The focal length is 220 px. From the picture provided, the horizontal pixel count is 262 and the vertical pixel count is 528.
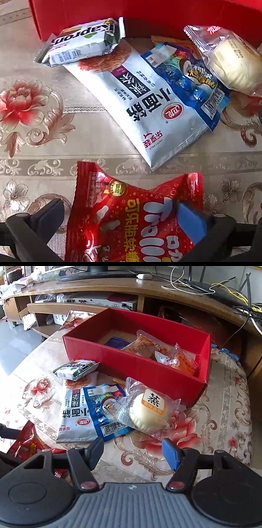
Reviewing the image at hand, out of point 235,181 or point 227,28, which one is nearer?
point 235,181

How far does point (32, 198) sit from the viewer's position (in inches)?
5.97

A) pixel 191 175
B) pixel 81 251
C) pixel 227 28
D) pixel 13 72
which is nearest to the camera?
pixel 81 251

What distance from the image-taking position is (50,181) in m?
0.160

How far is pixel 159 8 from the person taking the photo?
0.677ft

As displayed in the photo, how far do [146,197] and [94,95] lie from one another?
10.8 centimetres

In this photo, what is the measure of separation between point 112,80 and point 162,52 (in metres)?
0.059

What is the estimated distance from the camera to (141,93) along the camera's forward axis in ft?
0.592

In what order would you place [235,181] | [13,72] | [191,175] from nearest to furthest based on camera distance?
[191,175], [235,181], [13,72]

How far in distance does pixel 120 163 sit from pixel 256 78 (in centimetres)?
15.8

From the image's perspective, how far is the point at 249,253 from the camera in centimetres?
5.9

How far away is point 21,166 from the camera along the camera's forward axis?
0.530ft

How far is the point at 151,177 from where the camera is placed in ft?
0.558

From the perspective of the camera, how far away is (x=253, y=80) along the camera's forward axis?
7.57 inches

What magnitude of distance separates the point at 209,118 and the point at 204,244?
0.138 meters

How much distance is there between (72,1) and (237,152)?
21.6cm

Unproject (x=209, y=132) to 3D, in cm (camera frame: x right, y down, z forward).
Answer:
(7.3, 0.1, 19.4)

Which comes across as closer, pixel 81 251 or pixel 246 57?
pixel 81 251

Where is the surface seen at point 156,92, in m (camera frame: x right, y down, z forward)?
(0.021, -0.032, 0.184)

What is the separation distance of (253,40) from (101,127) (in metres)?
0.228

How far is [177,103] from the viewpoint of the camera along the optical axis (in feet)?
0.614

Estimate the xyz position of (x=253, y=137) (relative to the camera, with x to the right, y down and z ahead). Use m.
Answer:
(0.124, 0.004, 0.198)

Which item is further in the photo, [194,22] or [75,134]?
[194,22]
